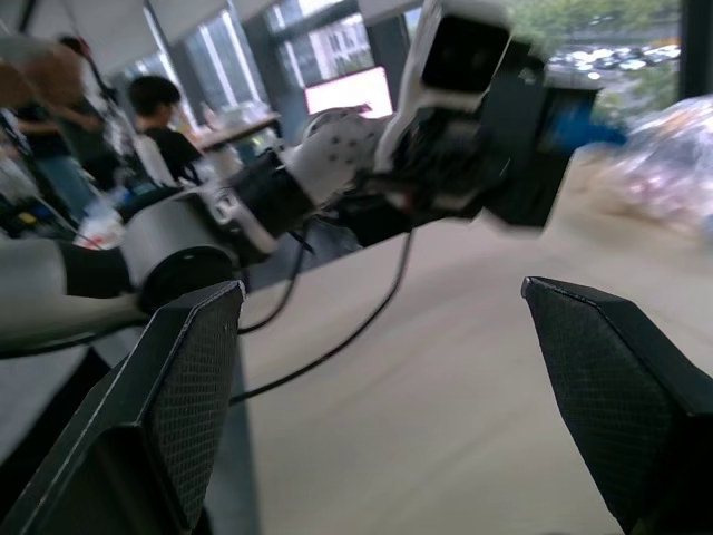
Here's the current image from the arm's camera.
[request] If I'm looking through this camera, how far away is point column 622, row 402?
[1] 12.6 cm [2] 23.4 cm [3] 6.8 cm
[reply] 3
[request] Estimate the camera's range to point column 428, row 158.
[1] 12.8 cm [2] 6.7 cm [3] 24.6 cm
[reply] 3
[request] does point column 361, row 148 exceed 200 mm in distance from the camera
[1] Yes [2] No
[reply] 1
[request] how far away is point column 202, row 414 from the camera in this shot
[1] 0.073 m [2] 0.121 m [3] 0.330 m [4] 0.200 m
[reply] 1
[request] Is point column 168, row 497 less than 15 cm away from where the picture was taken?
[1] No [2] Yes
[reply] 2
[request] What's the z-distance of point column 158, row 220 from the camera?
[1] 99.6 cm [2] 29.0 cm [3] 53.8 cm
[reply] 2
